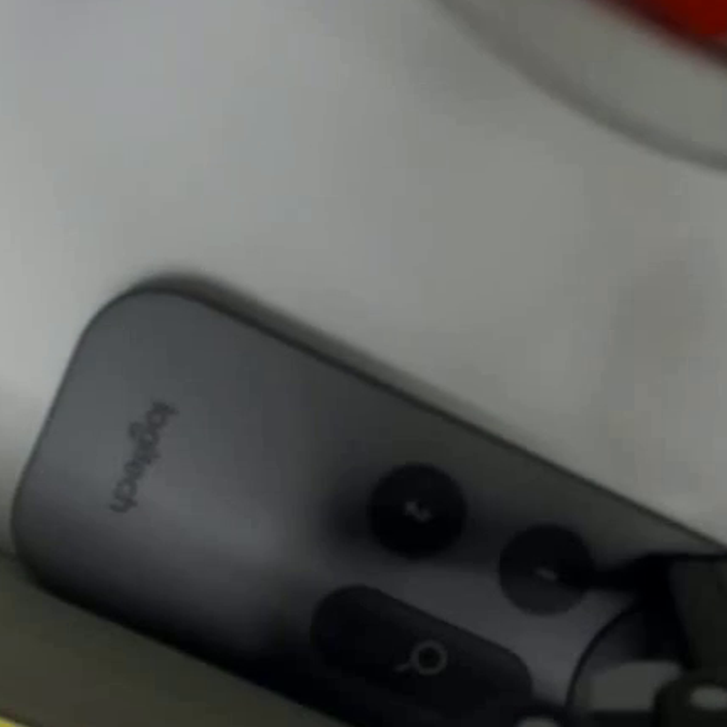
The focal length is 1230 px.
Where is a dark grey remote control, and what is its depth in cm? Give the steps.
Position in the image: (266, 510)
Endpoints: (281, 688), (421, 405)
Size in pixels = sqrt((421 - 281)^2 + (688 - 405)^2) = 316 px
Real size ≈ 4.5 cm
Distance = focal length * real size / size in pixels = 1230 * 4.5 / 316 = 17.5 cm
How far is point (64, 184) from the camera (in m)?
0.163
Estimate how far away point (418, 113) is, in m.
0.161
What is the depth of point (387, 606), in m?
0.172
